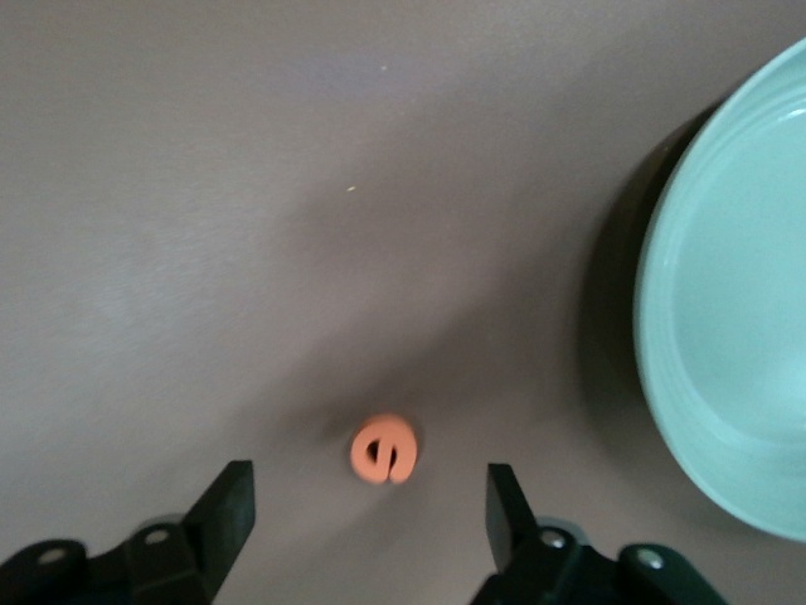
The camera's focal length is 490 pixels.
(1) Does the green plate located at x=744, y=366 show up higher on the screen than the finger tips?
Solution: yes
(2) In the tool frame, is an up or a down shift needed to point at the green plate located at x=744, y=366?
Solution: up
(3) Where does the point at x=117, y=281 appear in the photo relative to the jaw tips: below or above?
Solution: above
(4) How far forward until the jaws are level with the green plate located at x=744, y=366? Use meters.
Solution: 0.034 m
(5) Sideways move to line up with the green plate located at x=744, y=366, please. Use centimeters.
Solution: 14.8 cm to the right
